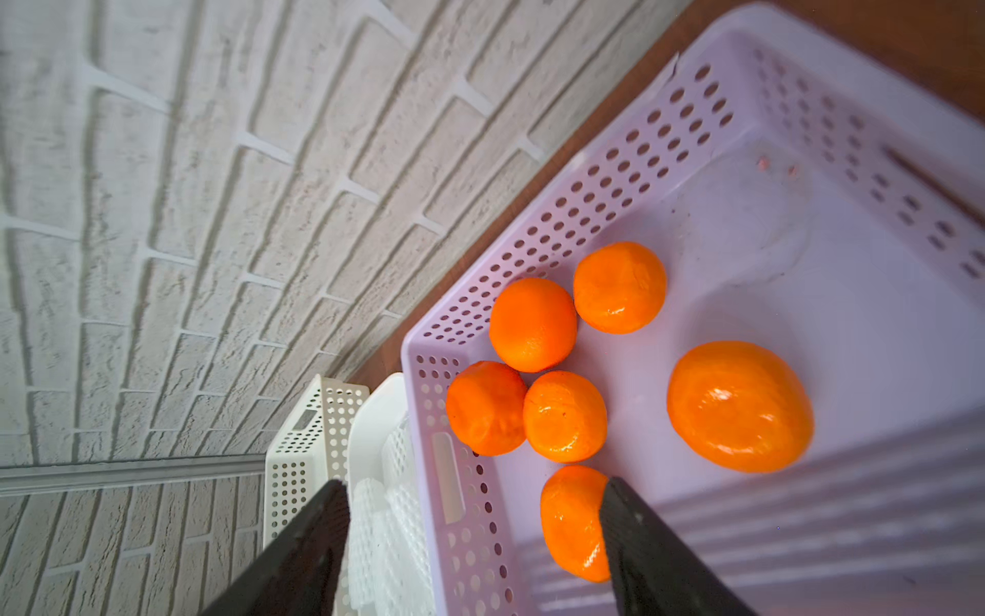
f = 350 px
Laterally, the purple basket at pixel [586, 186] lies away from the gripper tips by 0.077 m right.
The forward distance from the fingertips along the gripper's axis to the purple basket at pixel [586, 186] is 0.193 m.
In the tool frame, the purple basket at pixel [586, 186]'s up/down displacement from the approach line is 0.047 m up.
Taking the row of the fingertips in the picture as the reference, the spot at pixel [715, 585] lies below it.
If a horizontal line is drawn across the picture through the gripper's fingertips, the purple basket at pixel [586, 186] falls above it.
